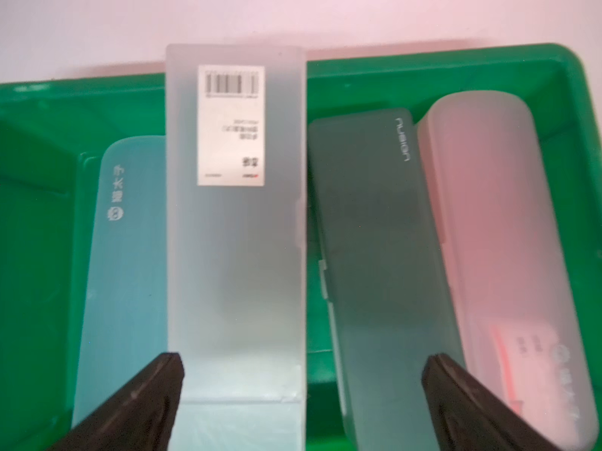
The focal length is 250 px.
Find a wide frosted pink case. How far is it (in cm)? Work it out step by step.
Pixel: (476, 130)
Edge pixels: (450, 286), (564, 262)
Size in pixels = sqrt((564 - 450)^2 + (286 - 262)^2) = 116 px
Physical size ≈ 7.3 cm
Distance from the camera = focal length * physical size / size in pixels = 250 * 7.3 / 116 = 15.7 cm
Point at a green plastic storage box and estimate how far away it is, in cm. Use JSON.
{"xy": [40, 132], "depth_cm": 18.1}
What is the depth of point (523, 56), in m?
0.155
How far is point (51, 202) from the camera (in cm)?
19.0
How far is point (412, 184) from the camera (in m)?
0.163
